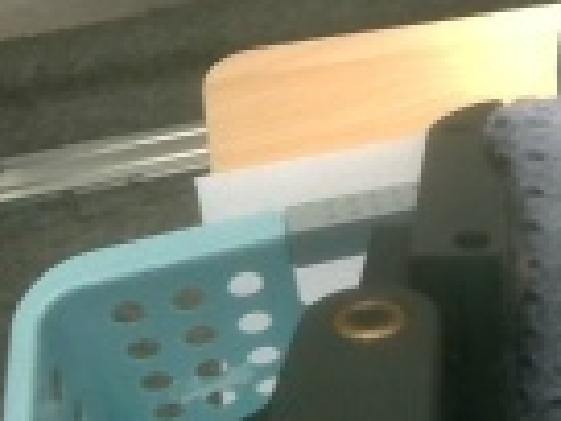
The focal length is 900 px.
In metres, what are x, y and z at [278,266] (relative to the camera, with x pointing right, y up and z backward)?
(0.001, -0.015, -0.247)

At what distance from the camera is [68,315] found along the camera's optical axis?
0.242 metres

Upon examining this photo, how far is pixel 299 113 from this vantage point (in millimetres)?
418

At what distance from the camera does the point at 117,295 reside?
24.4cm

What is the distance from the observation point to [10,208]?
1266mm

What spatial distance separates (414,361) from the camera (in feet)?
0.216

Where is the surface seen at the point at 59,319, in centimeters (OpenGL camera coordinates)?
(-5.2, -2.6, -24.0)

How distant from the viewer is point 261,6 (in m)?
1.497

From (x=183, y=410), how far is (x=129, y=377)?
0.023 m

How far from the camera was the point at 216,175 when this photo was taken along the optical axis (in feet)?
1.213

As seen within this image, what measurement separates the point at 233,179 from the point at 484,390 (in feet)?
0.954

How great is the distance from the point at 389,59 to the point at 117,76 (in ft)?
3.389

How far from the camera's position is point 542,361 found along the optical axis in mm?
89

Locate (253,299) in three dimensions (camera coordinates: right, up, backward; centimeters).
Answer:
(-0.6, -2.4, -25.4)

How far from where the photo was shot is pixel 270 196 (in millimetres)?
356

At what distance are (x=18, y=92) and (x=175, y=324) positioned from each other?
1.227m
